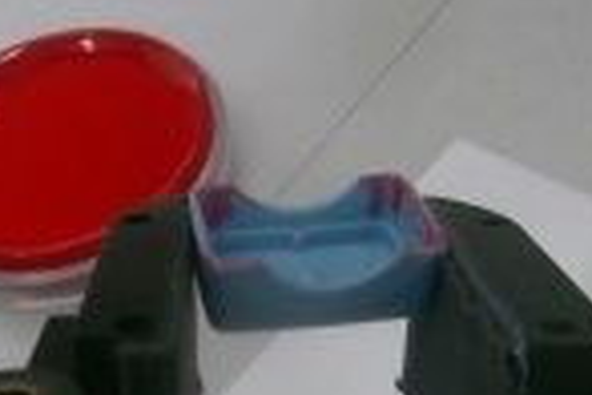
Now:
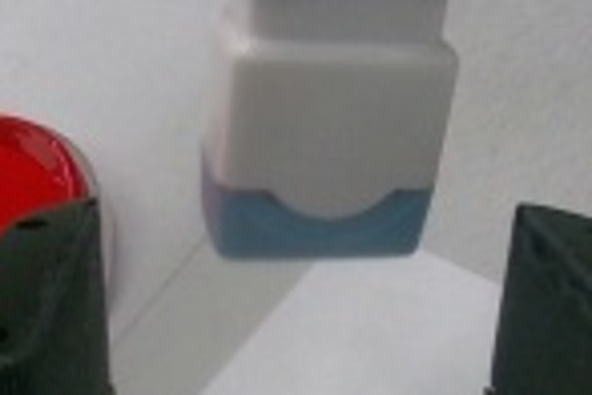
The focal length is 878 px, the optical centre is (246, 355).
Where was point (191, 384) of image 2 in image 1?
hidden
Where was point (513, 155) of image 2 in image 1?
out of view
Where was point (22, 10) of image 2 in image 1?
out of view
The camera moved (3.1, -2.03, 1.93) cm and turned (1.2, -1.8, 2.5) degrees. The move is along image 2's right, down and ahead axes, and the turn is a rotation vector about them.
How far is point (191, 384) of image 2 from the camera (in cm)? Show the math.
Same point in image 1: hidden, so can't triangulate
Depth ≈ 17.3 cm
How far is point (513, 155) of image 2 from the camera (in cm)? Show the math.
Same point in image 1: out of view, so can't triangulate
Depth ≈ 18.8 cm
